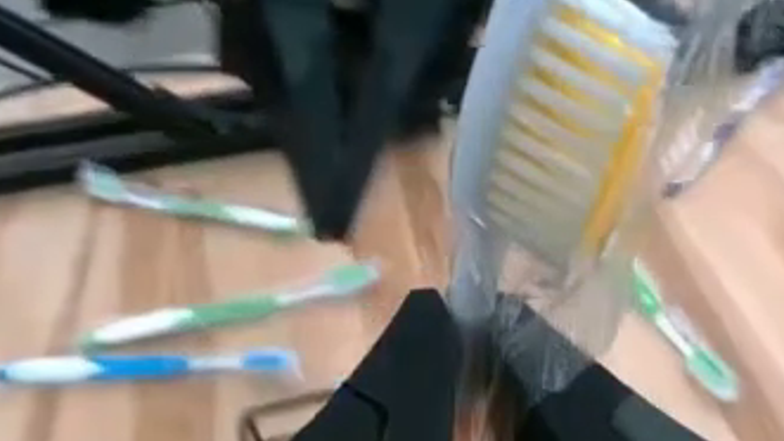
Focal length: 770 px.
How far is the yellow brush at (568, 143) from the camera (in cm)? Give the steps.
Real size ≈ 2.0 cm
Edges: (461, 114), (639, 163)
Apparent size = √((639 − 461)² + (163 − 114)²) = 185 px
Depth = focal length × real size / apparent size = 770 × 2.0 / 185 = 8.3 cm
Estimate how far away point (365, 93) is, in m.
0.192
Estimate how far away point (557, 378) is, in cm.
7.7
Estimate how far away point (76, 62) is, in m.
0.545
